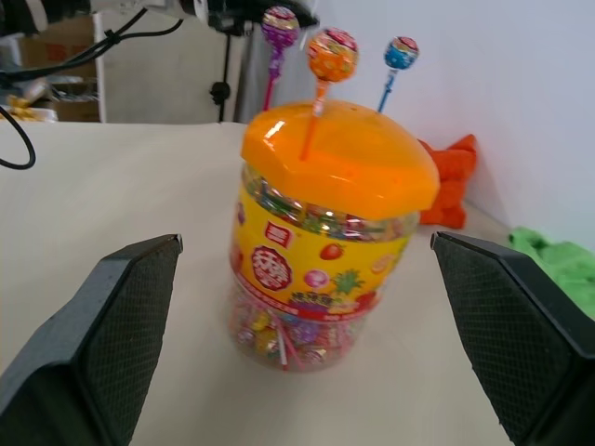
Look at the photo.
Between the spot at (119, 420) and the spot at (347, 42), the object deeper in the scene is the spot at (347, 42).
The distance from the spot at (518, 219) to the spot at (498, 329) is 71.0 centimetres.
Between the spot at (495, 382) and the spot at (518, 219), the one that lies farther from the camera is the spot at (518, 219).
Of the spot at (498, 329) and the spot at (316, 378), the camera is closer to the spot at (498, 329).
Relative to the camera, the spot at (428, 159) sits at a depth of 25.6 centimetres.
A straight line from the spot at (495, 382) to the spot at (428, 159) would be 20.6 centimetres long.
